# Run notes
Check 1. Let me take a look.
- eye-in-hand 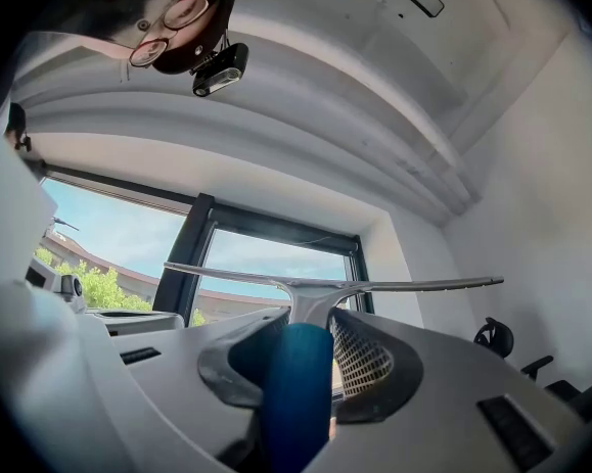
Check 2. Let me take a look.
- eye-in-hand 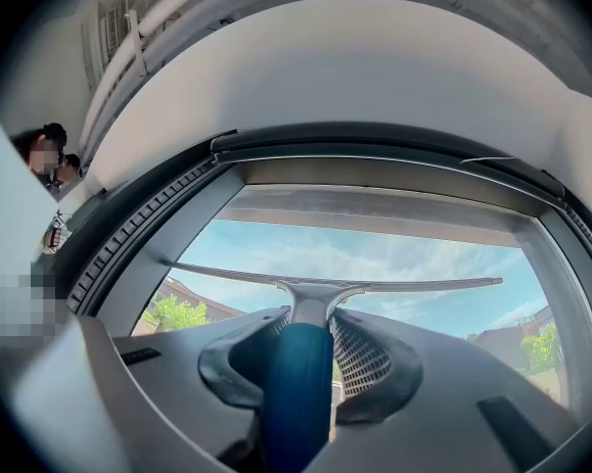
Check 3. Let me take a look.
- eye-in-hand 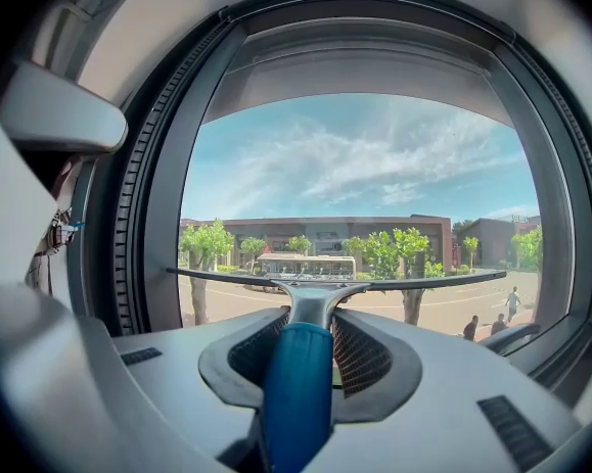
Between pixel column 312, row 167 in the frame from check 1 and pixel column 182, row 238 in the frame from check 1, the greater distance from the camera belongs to pixel column 312, row 167 in the frame from check 1.
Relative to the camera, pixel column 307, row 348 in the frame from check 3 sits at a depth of 7.6 centimeters.
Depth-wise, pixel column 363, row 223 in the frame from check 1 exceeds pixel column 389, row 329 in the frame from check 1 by 72.4 centimeters.
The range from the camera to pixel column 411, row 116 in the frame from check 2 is 18.2 centimeters.
